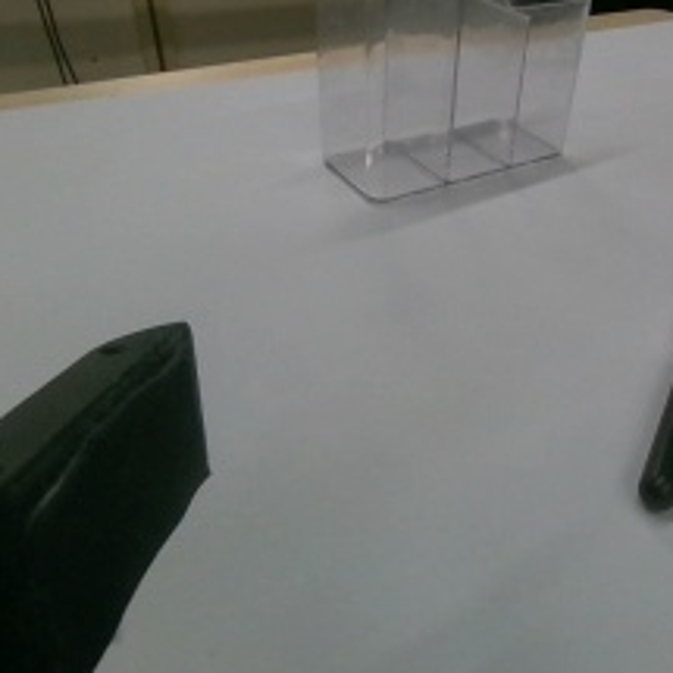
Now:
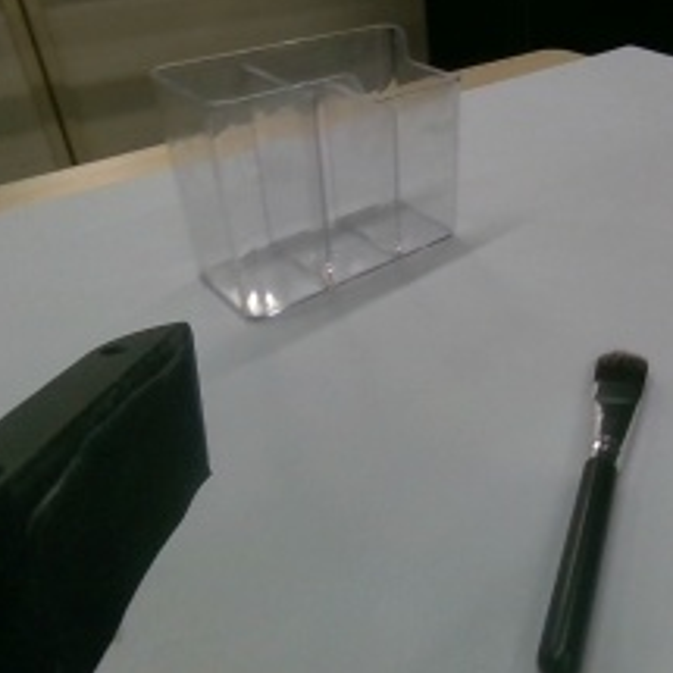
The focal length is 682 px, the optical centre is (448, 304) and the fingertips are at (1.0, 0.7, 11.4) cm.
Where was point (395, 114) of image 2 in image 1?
[529, 29]
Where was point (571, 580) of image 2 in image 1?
[672, 429]
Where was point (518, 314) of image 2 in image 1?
[622, 227]
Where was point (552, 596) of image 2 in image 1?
[653, 442]
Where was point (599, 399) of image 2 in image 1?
out of view
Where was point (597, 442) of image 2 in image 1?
out of view
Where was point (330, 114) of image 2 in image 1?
[472, 19]
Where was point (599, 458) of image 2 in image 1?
out of view
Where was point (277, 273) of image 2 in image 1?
[398, 166]
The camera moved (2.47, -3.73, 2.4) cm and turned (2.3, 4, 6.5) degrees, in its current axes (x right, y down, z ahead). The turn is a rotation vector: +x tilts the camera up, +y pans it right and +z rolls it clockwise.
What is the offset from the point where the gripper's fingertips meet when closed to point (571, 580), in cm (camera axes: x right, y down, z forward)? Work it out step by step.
Same point in image 1: (672, 429)
Lens distortion: small
Without the rotation = (672, 429) rotated by (-2.3, -4, -6.5) degrees = (636, 431)
Parallax in y = 431 - 580 = -149 px
Pixels from centre = 431 - 304 = 127 px
Depth = (focal length * move down - pixels from centre * move ahead) / parallax = (682 * (-3.73) - 127 * 2.4) / (-149) = (-2543.86 - 304.8) / (-149) = -2848.66 / (-149) = 19.1 cm
Right of the camera = (x - centre x) * depth / focal length = (571 - 448) * 19.1 / 682 = 3.4 cm
Down from the camera = (y - centre y) * depth / focal length = (580 - 304) * 19.1 / 682 = 7.7 cm
Offset = (right, down, depth) - fingertips = (3.4, 7.7, 19.1) - (1.0, 0.7, 11.4) = (2.4, 7.0, 7.7) cm
Between the fingers? no
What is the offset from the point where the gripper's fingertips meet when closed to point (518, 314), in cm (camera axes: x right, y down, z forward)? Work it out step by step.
Same point in image 1: (622, 227)
Lens distortion: small
Without the rotation = (622, 227) rotated by (-2.3, -4, -6.5) degrees = (564, 239)
Parallax in y = 239 - 314 = -75 px
Pixels from centre = 239 - 304 = -65 px
Depth = (focal length * move down - pixels from centre * move ahead) / parallax = (682 * (-3.73) - (-65) * 2.4) / (-75) = (-2543.86 - (-156)) / (-75) = -2387.86 / (-75) = 31.8 cm
Right of the camera = (x - centre x) * depth / focal length = (518 - 448) * 31.8 / 682 = 3.3 cm
Down from the camera = (y - centre y) * depth / focal length = (314 - 304) * 31.8 / 682 = 0.5 cm
Offset = (right, down, depth) - fingertips = (3.3, 0.5, 31.8) - (1.0, 0.7, 11.4) = (2.3, -0.2, 20.4) cm
Between the fingers? no
